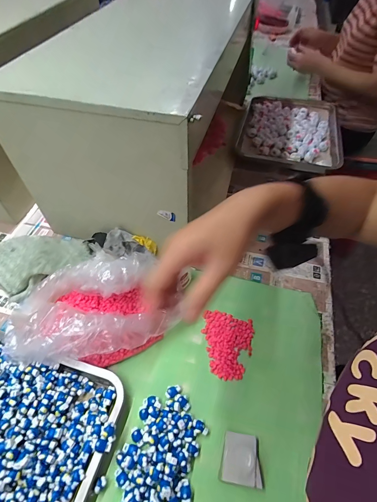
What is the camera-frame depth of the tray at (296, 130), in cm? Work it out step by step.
Edge pixels: (237, 139), (341, 139)
Real size across the line of sight ≈ 25.5 cm
Apparent size = 341 - 237 = 104 px
Focal length ≈ 280 px
Distance from the camera = focal length · real size / apparent size = 280 · 25.5 / 104 = 68.7 cm
